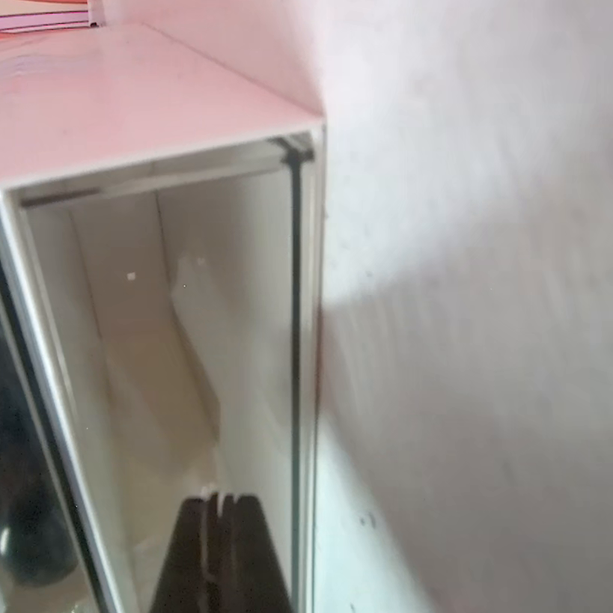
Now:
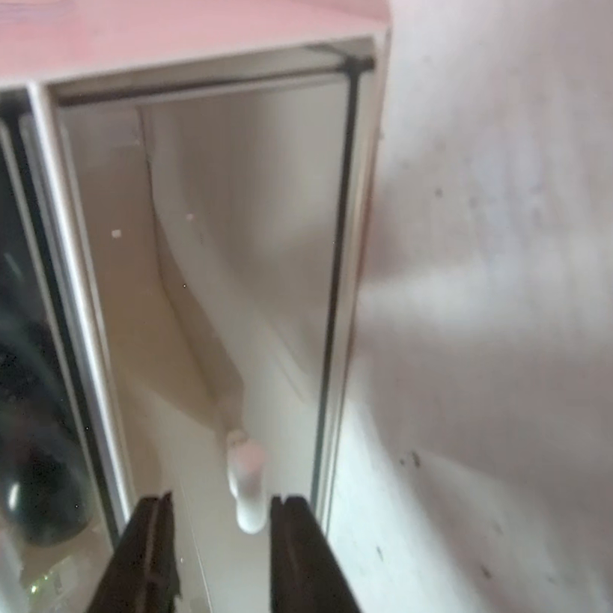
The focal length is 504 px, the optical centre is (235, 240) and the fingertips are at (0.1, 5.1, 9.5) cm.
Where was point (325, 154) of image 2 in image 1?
[280, 231]
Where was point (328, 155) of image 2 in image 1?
[282, 232]
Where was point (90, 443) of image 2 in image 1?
[65, 492]
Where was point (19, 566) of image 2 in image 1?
[3, 608]
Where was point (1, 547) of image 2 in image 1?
out of view
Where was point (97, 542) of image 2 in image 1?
[83, 584]
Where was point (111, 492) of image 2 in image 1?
[88, 539]
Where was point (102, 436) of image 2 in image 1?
[75, 486]
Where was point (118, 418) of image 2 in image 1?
[100, 466]
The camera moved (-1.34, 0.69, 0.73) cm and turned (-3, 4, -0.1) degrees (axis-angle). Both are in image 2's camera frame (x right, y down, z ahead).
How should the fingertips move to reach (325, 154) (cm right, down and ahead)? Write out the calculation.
In image 1: (280, 231)
Lens distortion: small
Corrected for the turn = (280, 231) rotated by (3, -4, 0.1) degrees = (245, 205)
Disparity in x = 245 - 325 = -80 px
Pixels from centre = 245 - 235 = 10 px
Depth = (focal length * move right - pixels from centre * move ahead) / disparity = (504 * (-1.34) - 10 * 0.73) / (-80) = (-675.36 - 7.3) / (-80) = -682.66 / (-80) = 8.5 cm
Right of the camera = (x - centre x) * depth / focal length = (325 - 235) * 8.5 / 504 = 1.5 cm
Down from the camera = (y - centre y) * depth / focal length = (154 - 240) * 8.5 / 504 = -1.5 cm
From the fingertips = (right, down, depth) - fingertips = (1.5, -1.5, 8.5) - (0.1, 5.1, 9.5) = (1.4, -6.6, -1.0) cm
Would the fingertips close on that exact spot? no
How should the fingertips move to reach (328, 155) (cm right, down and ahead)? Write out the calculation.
In image 1: (282, 232)
Lens distortion: small
Corrected for the turn = (282, 232) rotated by (3, -4, 0.1) degrees = (247, 206)
Disparity in x = 247 - 328 = -81 px
Pixels from centre = 247 - 235 = 12 px
Depth = (focal length * move right - pixels from centre * move ahead) / disparity = (504 * (-1.34) - 12 * 0.73) / (-81) = (-675.36 - 8.76) / (-81) = -684.12 / (-81) = 8.4 cm
Right of the camera = (x - centre x) * depth / focal length = (328 - 235) * 8.4 / 504 = 1.6 cm
Down from the camera = (y - centre y) * depth / focal length = (155 - 240) * 8.4 / 504 = -1.4 cm
From the fingertips = (right, down, depth) - fingertips = (1.6, -1.4, 8.4) - (0.1, 5.1, 9.5) = (1.5, -6.5, -1.1) cm
Would the fingertips close on that exact spot? no
